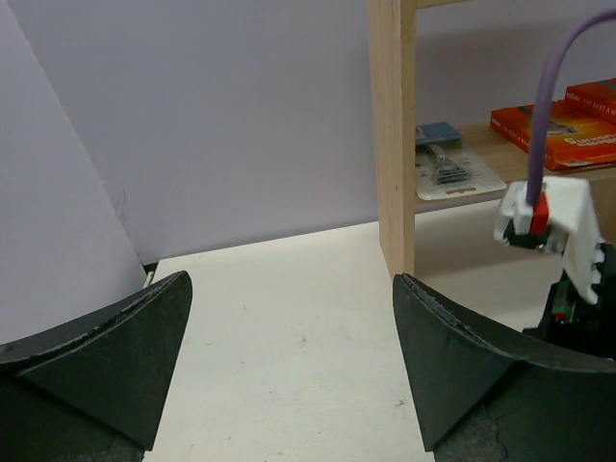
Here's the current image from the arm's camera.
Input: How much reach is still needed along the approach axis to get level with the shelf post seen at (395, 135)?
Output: Approximately 300mm.
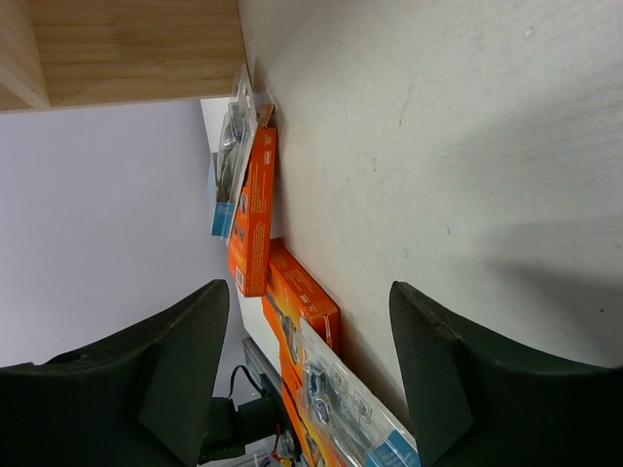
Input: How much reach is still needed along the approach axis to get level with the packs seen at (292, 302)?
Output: Approximately 93mm.
